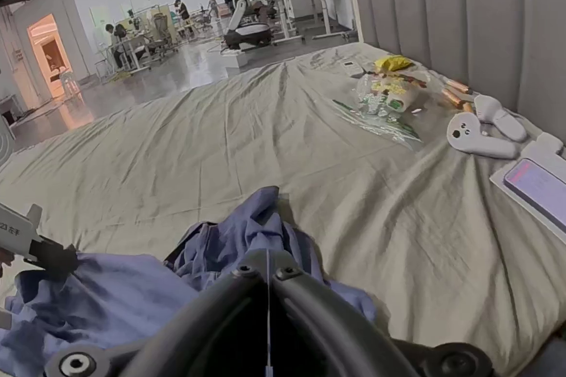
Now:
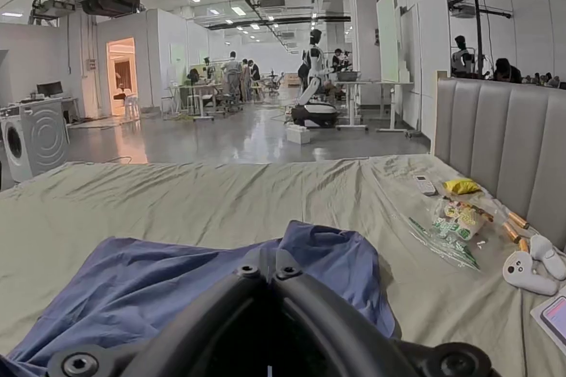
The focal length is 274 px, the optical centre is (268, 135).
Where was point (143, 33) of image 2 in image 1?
[60, 5]
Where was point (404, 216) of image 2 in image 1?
[329, 100]
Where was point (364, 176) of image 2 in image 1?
[289, 74]
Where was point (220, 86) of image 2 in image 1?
[150, 34]
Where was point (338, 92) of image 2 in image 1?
[270, 10]
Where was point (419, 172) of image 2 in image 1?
[346, 59]
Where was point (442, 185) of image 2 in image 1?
[371, 66]
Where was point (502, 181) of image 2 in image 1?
[434, 51]
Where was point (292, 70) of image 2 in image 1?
[220, 0]
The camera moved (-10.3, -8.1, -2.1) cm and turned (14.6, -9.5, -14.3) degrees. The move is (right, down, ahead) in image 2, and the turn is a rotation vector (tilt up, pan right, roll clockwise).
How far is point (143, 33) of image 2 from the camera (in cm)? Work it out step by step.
In image 1: (60, 5)
Lens distortion: too large to triangulate
Depth by eye ≈ 686.5 cm
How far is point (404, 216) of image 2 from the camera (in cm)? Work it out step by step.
In image 1: (329, 100)
Lens distortion: too large to triangulate
Depth by eye ≈ 65.7 cm
